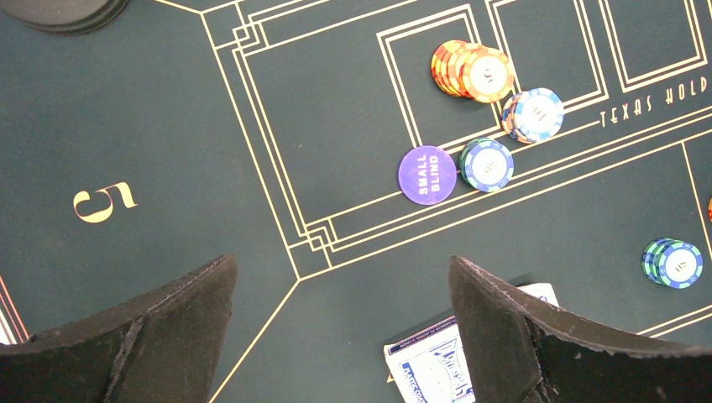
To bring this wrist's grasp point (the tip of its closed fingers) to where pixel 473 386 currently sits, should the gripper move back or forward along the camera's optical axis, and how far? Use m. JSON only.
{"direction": "back", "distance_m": 0.030}

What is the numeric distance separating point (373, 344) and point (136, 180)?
0.746 feet

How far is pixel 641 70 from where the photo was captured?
11.77 inches

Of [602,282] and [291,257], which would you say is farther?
[602,282]

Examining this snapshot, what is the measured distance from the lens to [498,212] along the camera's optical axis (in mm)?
298

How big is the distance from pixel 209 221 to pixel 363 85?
160 millimetres

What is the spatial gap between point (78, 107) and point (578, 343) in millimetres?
338

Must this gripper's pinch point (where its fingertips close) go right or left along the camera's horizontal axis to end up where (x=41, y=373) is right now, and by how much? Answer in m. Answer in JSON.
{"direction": "left", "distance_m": 0.043}

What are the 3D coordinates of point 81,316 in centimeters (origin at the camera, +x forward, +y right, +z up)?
(27.8, -21.9, -8.8)

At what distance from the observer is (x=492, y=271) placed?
0.988 feet

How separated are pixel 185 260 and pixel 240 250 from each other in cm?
4.3

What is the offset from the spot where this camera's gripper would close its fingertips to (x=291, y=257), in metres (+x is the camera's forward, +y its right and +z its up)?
(0.139, -0.048, -0.018)

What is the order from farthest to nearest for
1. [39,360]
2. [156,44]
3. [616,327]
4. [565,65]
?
1. [616,327]
2. [565,65]
3. [156,44]
4. [39,360]

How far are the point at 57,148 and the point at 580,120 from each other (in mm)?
413

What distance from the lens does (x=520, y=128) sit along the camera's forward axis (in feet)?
0.909

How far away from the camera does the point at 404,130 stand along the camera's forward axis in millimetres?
287

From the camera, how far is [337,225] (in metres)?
0.288

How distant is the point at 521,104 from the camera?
0.276m

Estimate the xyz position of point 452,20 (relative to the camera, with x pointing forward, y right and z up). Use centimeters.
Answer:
(28.4, 7.2, 14.6)

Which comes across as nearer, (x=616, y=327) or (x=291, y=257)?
(x=291, y=257)

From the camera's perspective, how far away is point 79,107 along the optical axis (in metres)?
0.267

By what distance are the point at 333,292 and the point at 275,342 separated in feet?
0.203

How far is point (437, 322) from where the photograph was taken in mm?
300

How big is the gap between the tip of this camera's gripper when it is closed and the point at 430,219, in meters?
0.159

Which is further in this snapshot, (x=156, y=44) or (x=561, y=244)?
(x=561, y=244)

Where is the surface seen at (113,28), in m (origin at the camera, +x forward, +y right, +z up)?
(0.265, -0.185, 0.131)

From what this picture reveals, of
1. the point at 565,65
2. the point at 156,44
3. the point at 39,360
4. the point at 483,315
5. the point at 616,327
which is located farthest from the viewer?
the point at 616,327
